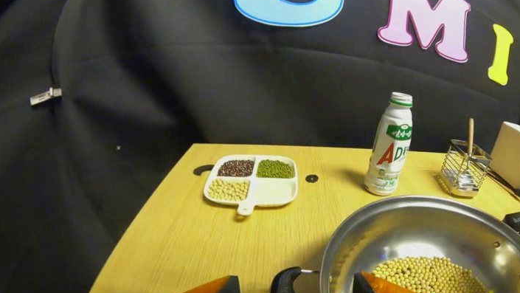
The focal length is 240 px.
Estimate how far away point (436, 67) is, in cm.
56.5
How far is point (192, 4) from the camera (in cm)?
39.4
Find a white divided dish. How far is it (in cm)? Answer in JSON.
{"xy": [272, 192], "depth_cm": 37.8}
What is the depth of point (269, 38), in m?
0.49
